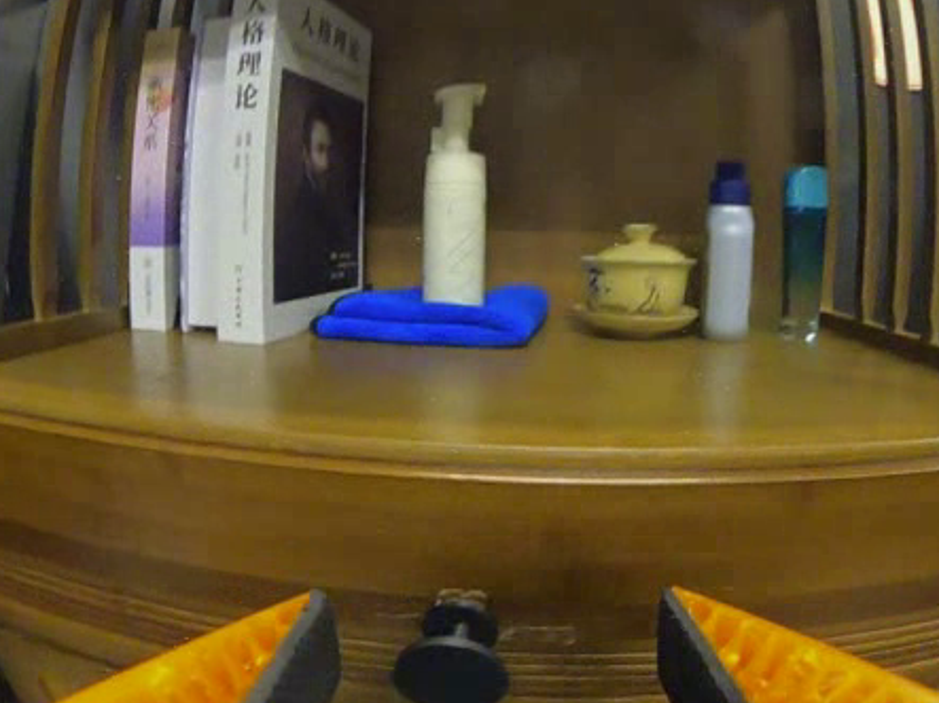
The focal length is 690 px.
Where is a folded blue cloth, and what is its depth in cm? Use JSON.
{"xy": [433, 318], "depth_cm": 43.4}
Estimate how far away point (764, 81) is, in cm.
56.1
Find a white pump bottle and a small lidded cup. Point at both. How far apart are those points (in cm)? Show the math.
White pump bottle: pixel (456, 208), depth ≈ 48.1 cm
Small lidded cup: pixel (639, 278), depth ≈ 46.2 cm
Difference in the image plane ≈ 13.6 cm
Depth difference = 48.1 - 46.2 = 1.9 cm
Total distance = √(difference in the image plane² + depth difference²) = √(13.6² + 1.9²) = 13.7 cm
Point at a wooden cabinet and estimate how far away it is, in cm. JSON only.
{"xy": [501, 536], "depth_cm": 22.8}
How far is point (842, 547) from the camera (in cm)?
22.2
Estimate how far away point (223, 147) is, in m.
0.40
